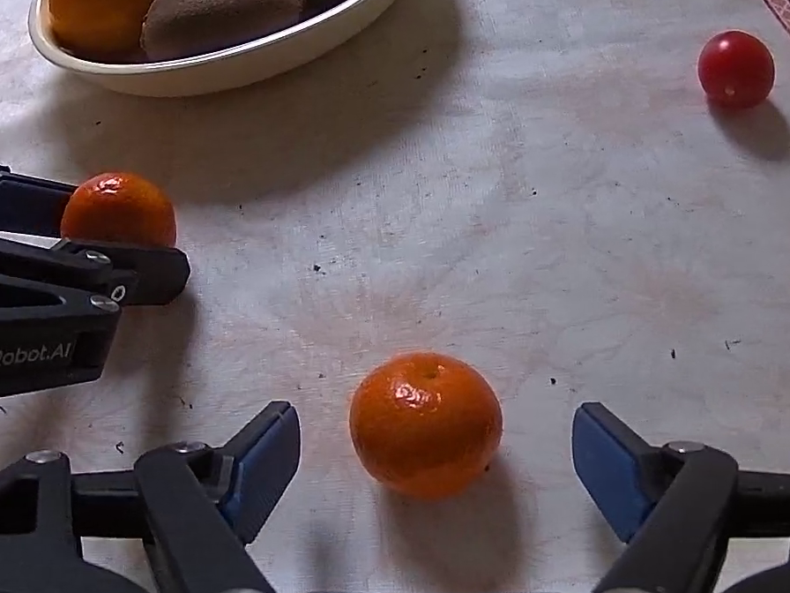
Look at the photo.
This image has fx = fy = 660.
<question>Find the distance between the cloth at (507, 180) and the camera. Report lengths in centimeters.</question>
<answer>approximately 22.4 cm</answer>
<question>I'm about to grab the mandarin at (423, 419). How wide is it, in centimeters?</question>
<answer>approximately 3.6 cm</answer>
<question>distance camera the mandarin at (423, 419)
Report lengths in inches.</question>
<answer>approximately 5.9 in</answer>
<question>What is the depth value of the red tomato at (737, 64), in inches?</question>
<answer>approximately 8.8 in</answer>
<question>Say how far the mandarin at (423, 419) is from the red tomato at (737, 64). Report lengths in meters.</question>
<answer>approximately 0.177 m</answer>
